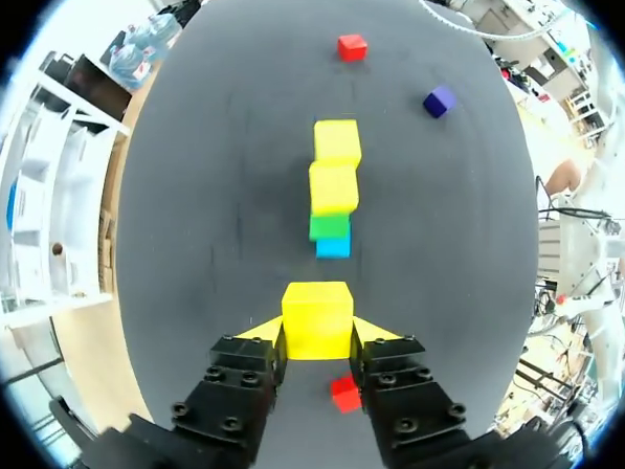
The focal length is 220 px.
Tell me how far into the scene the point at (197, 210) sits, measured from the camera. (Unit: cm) 23.5 centimeters.
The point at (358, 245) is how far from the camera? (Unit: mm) 230 millimeters.
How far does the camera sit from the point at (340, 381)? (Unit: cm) 21.7 centimeters.
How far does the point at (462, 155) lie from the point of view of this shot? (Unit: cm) 23.1 centimeters.
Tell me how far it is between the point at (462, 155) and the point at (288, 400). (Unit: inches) 15.5 inches.
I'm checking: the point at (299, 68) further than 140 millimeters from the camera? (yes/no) Yes.
